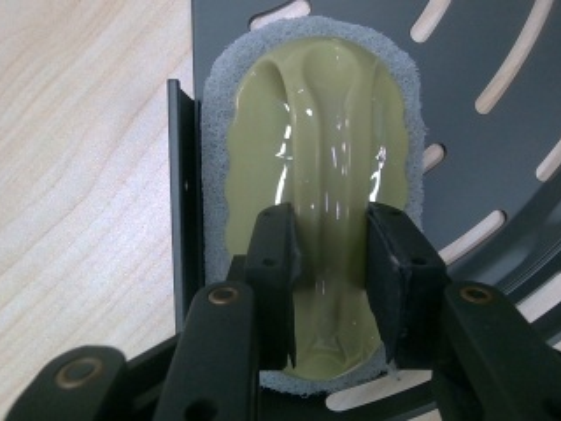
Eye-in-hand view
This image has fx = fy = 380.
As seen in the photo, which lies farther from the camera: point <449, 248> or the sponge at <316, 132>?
point <449, 248>

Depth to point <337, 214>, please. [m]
0.100m

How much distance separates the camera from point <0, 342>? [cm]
16.4cm

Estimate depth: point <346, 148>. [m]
0.101m

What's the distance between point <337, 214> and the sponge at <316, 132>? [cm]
2.2cm

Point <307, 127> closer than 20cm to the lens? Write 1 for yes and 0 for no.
1

